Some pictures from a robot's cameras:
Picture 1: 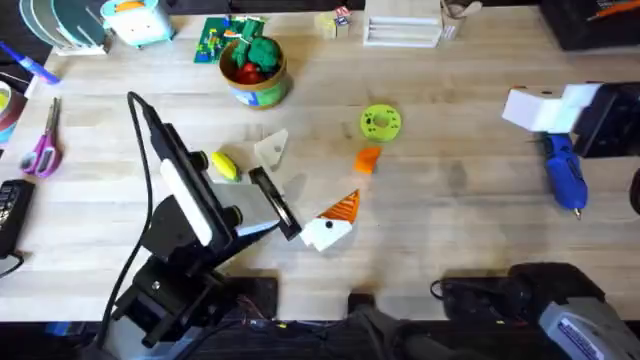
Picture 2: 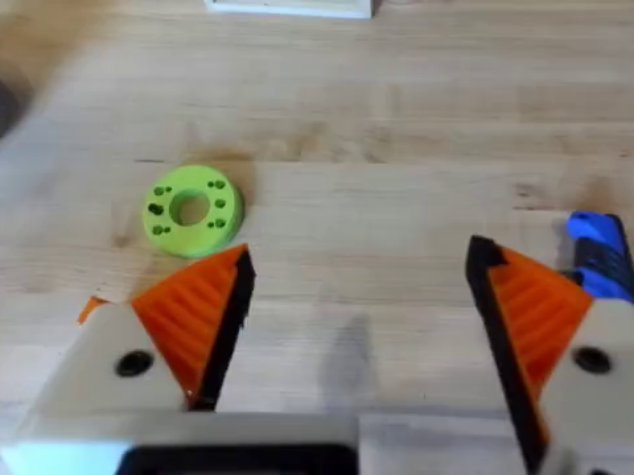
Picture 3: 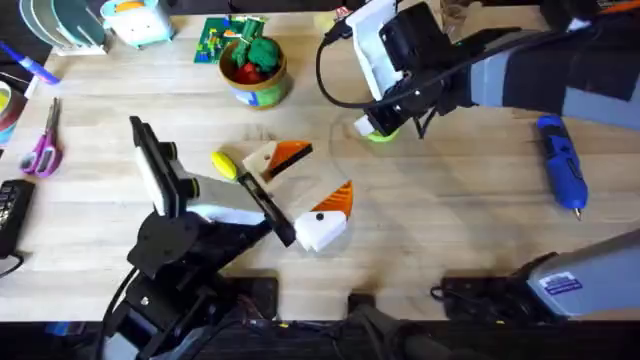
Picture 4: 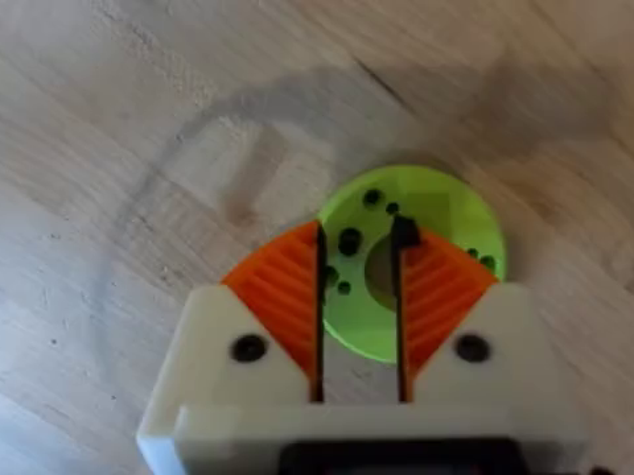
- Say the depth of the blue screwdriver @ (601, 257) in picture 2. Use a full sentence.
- The distance from the camera to the blue screwdriver @ (601, 257) in picture 2 is 38.1 cm.
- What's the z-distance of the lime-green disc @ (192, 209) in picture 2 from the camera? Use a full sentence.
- Seen from the camera, the lime-green disc @ (192, 209) in picture 2 lies at a depth of 47.2 cm.
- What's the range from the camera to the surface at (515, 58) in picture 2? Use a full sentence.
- The depth of the surface at (515, 58) in picture 2 is 49.0 cm.
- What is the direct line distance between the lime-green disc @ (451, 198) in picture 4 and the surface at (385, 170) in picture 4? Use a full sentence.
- The real-world distance between the lime-green disc @ (451, 198) in picture 4 and the surface at (385, 170) in picture 4 is approximately 3.2 cm.
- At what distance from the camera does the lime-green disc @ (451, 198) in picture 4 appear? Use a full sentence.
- The distance from the camera to the lime-green disc @ (451, 198) in picture 4 is 21.2 cm.
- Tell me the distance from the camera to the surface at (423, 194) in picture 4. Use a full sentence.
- The estimated depth of the surface at (423, 194) in picture 4 from the camera is 21.4 cm.
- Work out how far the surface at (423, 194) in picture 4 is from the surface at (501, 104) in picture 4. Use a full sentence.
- As the crow flies, the surface at (423, 194) in picture 4 to the surface at (501, 104) in picture 4 is 5.6 cm.
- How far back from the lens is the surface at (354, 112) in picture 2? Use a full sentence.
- The surface at (354, 112) in picture 2 appears at a camera distance of 49.1 cm.
